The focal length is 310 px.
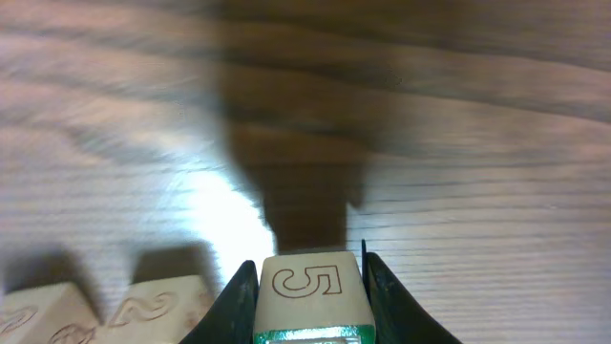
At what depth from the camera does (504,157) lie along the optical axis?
0.105m

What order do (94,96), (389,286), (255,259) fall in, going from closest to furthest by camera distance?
1. (389,286)
2. (94,96)
3. (255,259)

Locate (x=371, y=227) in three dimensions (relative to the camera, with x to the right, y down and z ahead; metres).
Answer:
(0.025, 0.021, 0.113)

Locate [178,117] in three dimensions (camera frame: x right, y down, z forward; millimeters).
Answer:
(-39, -17, 96)

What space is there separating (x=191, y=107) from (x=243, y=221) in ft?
0.140

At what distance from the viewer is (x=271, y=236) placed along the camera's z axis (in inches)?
4.47

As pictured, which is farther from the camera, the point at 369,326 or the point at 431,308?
the point at 431,308

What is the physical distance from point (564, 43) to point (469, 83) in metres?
0.029

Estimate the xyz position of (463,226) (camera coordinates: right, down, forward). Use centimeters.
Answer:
(6.0, 2.1, 11.5)

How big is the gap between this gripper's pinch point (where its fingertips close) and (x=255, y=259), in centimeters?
2.9

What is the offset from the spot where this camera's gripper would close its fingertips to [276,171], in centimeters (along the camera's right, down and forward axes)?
(-0.9, -3.5, 0.9)

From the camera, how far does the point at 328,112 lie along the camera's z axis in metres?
0.097

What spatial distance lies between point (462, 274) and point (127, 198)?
13.0 centimetres

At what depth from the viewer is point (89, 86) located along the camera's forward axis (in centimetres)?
9.1

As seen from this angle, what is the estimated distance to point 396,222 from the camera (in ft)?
0.371

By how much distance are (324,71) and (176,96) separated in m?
0.045

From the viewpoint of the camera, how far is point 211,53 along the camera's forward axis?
0.292 feet

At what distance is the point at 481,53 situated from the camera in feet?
0.300

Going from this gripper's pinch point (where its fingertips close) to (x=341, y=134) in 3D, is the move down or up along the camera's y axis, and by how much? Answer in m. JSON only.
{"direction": "up", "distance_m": 0.047}

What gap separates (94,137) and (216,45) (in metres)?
0.049

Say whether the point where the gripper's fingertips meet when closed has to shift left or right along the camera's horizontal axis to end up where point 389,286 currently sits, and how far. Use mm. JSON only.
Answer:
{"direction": "right", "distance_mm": 21}

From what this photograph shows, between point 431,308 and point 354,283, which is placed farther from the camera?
point 431,308

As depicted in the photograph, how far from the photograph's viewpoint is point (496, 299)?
129 mm

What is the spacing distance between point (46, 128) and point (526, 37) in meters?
0.148

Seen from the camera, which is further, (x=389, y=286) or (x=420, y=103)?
(x=420, y=103)

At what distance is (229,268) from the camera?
0.118m

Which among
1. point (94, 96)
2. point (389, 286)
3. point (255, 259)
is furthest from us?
point (255, 259)
